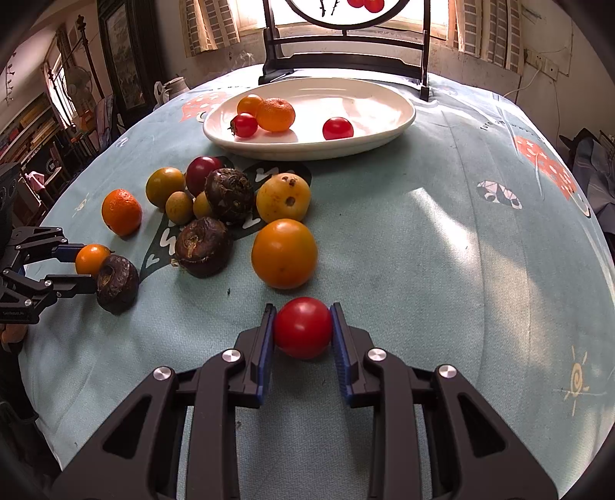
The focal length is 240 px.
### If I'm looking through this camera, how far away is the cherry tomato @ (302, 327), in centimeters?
10.1 centimeters

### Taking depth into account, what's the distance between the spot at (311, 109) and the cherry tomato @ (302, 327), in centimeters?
29.7 centimeters

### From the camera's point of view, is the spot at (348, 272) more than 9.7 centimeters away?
yes

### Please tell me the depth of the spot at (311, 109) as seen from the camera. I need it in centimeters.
28.7 centimeters

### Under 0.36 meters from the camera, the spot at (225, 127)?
yes

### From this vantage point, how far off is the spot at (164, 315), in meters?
0.134 meters

